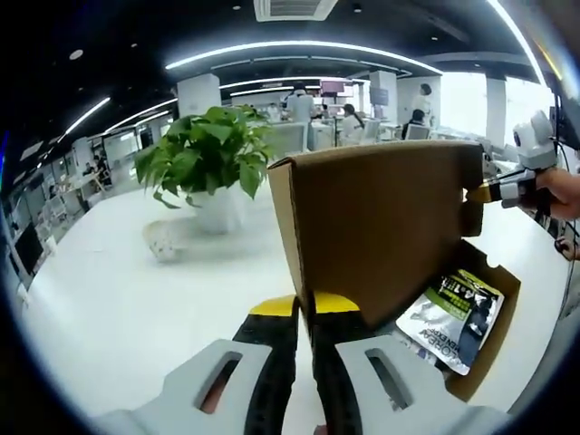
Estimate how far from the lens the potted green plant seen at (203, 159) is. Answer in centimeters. about 33.5 centimeters
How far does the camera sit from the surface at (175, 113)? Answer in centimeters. about 409.5 centimeters
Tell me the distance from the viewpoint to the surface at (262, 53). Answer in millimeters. about 3524 millimeters
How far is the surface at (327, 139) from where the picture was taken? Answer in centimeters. about 306.8 centimeters
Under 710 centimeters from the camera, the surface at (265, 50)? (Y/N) Y
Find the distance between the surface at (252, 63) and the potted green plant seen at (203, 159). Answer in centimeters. about 548.2 centimeters
